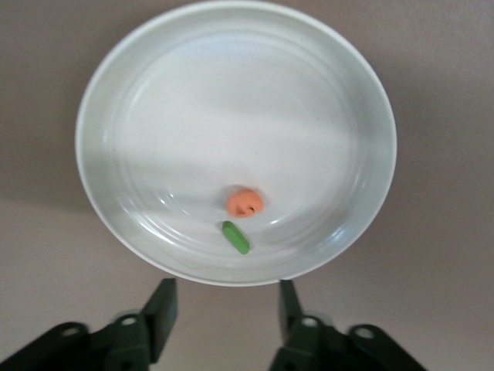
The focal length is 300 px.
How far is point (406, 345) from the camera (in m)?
0.33
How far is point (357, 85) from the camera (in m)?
0.17
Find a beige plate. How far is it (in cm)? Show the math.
Pixel: (231, 100)
Edge pixels: (76, 143), (397, 143)
Size in pixels = 397 − 76 = 321 px
Real size ≈ 19.0 cm
Distance from the camera = focal length × real size / size in pixels = 300 × 19.0 / 321 = 17.8 cm
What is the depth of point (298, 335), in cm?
10.7
